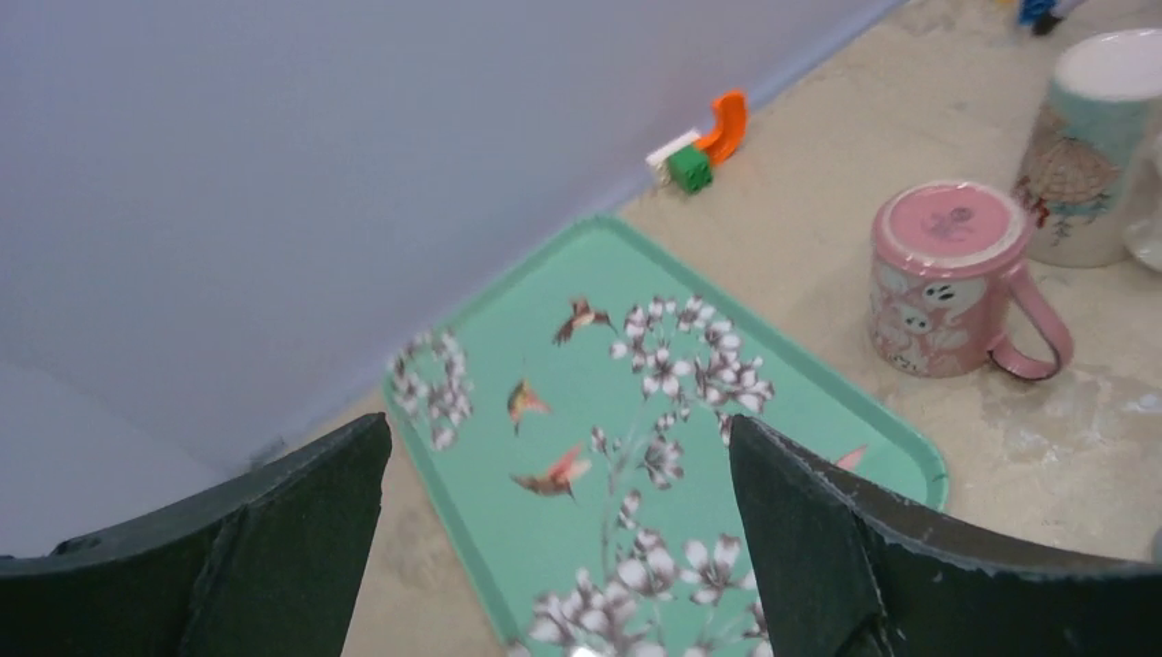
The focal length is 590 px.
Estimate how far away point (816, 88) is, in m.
0.67
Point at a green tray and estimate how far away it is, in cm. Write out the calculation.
Pixel: (603, 550)
Edges: (478, 592), (780, 335)
Apparent size = √((780 - 478)² + (592 - 335)²) = 397 px
Actual size ≈ 30.7 cm
Distance from the camera = focal length · actual size / apparent size = 590 · 30.7 / 397 = 45.6 cm
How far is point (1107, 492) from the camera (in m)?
0.34
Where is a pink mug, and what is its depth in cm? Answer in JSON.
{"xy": [954, 229], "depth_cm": 35.5}
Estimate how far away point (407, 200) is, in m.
0.58
